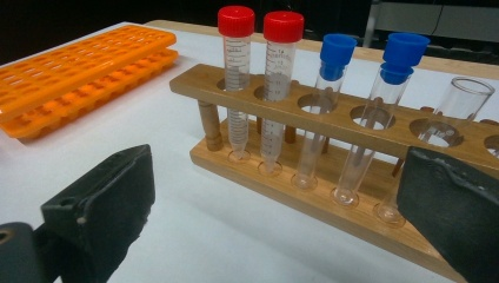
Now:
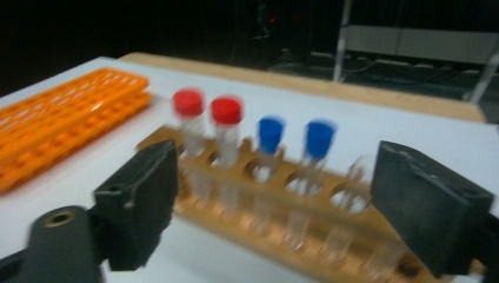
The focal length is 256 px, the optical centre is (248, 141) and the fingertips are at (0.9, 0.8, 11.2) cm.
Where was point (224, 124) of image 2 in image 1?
[279, 44]
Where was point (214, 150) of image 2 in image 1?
[260, 84]
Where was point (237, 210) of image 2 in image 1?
[277, 162]
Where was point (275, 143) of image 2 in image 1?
[344, 62]
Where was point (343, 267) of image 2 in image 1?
[403, 225]
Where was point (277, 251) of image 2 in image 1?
[325, 205]
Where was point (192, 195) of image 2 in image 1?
[227, 144]
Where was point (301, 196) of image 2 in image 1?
[372, 130]
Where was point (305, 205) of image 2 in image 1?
[379, 136]
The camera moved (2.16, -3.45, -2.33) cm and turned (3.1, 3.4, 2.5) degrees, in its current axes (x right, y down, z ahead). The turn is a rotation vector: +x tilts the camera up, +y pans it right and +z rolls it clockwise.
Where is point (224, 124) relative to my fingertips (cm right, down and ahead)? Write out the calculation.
Same point in image 1: (279, 44)
Lens distortion: small
Corrected for the turn = (279, 44) rotated by (-3.1, -3.4, -2.5) degrees = (259, 59)
Disparity in y = 59 - 124 = -65 px
Pixels from centre = 59 - 141 = -82 px
Depth = (focal length * move down - pixels from centre * move ahead) / disparity = (256 * (-3.45) - (-82) * (-2.33)) / (-65) = (-883.2 - 191.06) / (-65) = -1074.26 / (-65) = 16.5 cm
Right of the camera = (x - centre x) * depth / focal length = (224 - 248) * 16.5 / 256 = -1.5 cm
Down from the camera = (y - centre y) * depth / focal length = (124 - 141) * 16.5 / 256 = -1.1 cm
Offset = (right, down, depth) - fingertips = (-1.5, -1.1, 16.5) - (0.9, 0.8, 11.2) = (-2.4, -1.9, 5.3) cm
Between the fingers? no
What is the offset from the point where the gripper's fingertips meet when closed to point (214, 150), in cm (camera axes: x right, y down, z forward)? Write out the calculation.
Same point in image 1: (260, 84)
Lens distortion: small
Corrected for the turn = (260, 84) rotated by (-3.1, -3.4, -2.5) degrees = (243, 98)
Disparity in y = 98 - 150 = -52 px
Pixels from centre = 98 - 141 = -43 px
Depth = (focal length * move down - pixels from centre * move ahead) / disparity = (256 * (-3.45) - (-43) * (-2.33)) / (-52) = (-883.2 - 100.19) / (-52) = -983.39 / (-52) = 18.9 cm
Right of the camera = (x - centre x) * depth / focal length = (214 - 248) * 18.9 / 256 = -2.5 cm
Down from the camera = (y - centre y) * depth / focal length = (150 - 141) * 18.9 / 256 = 0.7 cm
Offset = (right, down, depth) - fingertips = (-2.5, 0.7, 18.9) - (0.9, 0.8, 11.2) = (-3.4, -0.1, 7.7) cm
Between the fingers? no
